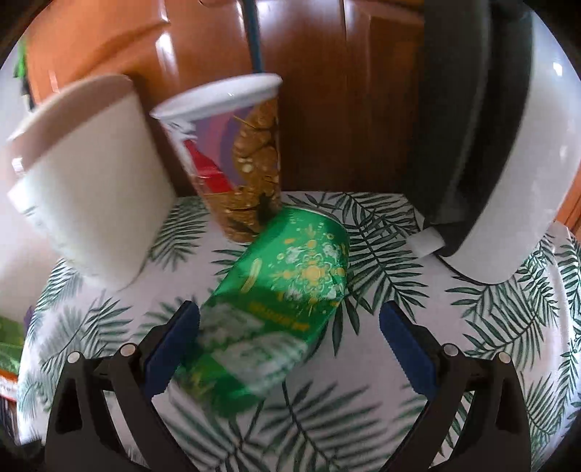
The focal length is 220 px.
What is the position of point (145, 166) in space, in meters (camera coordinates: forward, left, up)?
(0.188, 0.147, 0.077)

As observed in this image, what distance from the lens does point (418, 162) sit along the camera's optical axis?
9.8cm

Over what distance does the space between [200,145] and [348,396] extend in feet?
0.57

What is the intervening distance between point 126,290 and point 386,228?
259mm

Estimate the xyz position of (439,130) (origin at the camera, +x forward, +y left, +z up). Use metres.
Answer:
(0.078, -0.071, 0.052)

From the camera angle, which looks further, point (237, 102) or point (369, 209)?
point (369, 209)

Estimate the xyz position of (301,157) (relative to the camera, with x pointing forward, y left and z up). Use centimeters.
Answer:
(21.3, -1.4, 8.4)

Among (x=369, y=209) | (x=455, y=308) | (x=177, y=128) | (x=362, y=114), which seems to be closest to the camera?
(x=177, y=128)

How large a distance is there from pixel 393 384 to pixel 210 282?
0.515ft

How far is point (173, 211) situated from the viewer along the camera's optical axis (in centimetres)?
24.3

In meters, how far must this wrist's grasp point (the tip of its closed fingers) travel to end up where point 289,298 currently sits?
0.004

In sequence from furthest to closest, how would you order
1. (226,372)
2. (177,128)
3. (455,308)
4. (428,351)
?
(455,308) → (177,128) → (226,372) → (428,351)

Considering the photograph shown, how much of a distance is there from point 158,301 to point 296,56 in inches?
9.43

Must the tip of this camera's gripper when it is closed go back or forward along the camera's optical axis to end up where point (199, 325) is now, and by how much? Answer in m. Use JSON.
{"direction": "back", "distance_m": 0.019}

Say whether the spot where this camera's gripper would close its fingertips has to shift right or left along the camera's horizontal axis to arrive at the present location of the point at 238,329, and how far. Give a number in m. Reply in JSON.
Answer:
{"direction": "left", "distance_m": 0.027}

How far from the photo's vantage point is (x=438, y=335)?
0.12 meters

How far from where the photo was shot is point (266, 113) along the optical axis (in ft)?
0.39

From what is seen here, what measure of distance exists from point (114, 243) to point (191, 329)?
0.12m

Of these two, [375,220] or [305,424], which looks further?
[375,220]

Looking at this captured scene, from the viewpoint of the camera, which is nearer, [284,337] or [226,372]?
[226,372]

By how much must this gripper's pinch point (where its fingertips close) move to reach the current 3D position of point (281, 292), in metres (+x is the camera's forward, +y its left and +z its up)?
(0.001, 0.005, 0.006)

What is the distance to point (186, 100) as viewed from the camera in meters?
0.13

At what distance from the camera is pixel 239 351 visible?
3.80 inches

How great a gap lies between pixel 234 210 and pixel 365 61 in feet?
0.55

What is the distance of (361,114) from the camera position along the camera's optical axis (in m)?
0.17

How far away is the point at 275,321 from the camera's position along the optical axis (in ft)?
0.38

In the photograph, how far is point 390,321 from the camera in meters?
0.10
